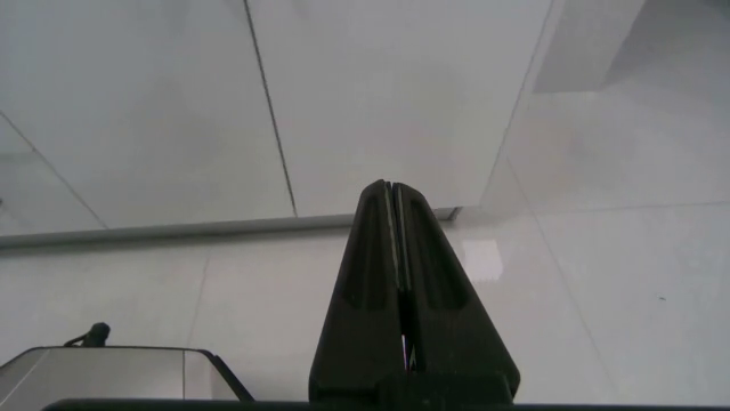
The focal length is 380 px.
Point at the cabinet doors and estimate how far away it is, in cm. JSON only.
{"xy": [388, 91], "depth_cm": 57.8}
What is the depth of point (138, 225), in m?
0.757
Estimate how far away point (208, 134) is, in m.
0.604
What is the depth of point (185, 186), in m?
0.690
